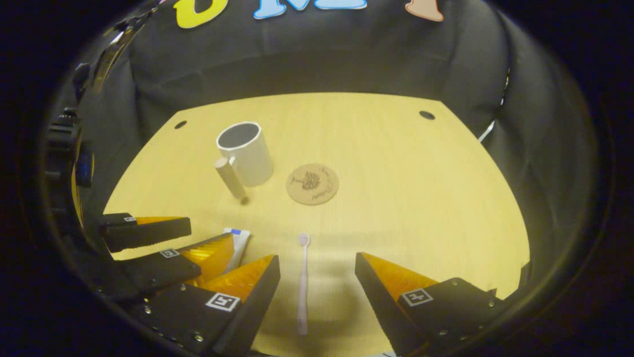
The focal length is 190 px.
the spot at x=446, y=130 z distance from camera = 0.435 meters
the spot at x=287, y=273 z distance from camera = 0.225 meters
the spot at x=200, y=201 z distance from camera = 0.311 meters
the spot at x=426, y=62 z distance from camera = 0.415 meters
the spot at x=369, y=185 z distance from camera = 0.323 meters
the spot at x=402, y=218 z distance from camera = 0.270 meters
